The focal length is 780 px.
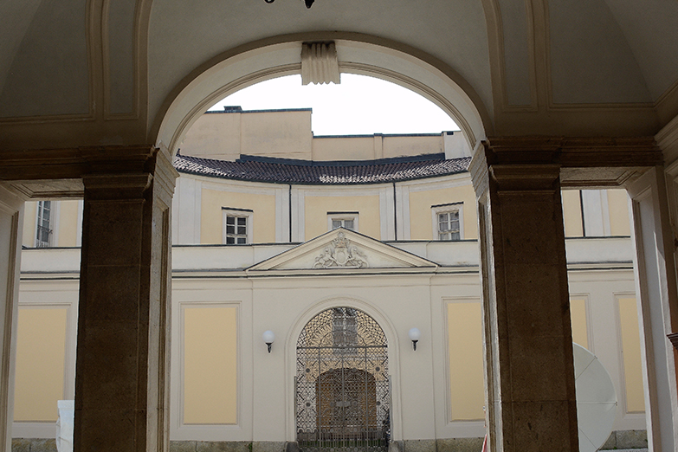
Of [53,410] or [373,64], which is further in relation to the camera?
[53,410]

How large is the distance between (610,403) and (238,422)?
11.2 metres

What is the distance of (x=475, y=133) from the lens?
8171 millimetres

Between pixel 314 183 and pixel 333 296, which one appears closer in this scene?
pixel 333 296

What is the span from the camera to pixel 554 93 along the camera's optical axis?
24.8ft

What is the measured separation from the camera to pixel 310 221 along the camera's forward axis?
27.8 m

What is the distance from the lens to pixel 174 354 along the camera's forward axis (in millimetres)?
20767

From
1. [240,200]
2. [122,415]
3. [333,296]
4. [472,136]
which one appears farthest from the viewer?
[240,200]

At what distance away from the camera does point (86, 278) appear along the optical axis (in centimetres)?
710

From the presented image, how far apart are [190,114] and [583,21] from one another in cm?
422

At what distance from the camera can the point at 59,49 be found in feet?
24.7

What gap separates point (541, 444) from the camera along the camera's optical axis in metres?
6.69

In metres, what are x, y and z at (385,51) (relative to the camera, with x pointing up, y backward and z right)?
(1.82, -8.15, 0.49)

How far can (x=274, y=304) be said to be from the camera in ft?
68.8

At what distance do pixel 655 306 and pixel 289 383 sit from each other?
13736 millimetres

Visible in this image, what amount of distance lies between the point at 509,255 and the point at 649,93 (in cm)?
221

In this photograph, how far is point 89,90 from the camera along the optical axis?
24.8 feet

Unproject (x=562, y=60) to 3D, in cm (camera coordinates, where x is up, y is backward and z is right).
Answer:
(160, -754, 216)

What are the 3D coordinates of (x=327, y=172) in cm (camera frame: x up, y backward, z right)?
(199, -2911, -42)

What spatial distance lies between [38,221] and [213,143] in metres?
8.07

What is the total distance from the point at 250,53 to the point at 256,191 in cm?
1956

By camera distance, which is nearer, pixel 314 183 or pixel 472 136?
pixel 472 136

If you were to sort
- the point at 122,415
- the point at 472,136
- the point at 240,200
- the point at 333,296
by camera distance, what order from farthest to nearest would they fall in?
the point at 240,200, the point at 333,296, the point at 472,136, the point at 122,415
